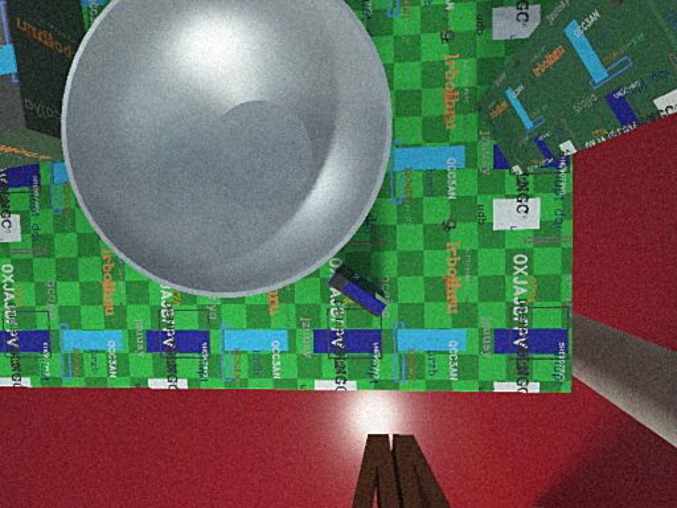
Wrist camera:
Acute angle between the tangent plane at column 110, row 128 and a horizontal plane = 67°
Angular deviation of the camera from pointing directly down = 6°
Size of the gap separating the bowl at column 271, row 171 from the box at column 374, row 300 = 9 millimetres
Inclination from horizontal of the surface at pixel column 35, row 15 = 90°
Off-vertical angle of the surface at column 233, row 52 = 51°
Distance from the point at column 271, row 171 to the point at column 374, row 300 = 149 millimetres
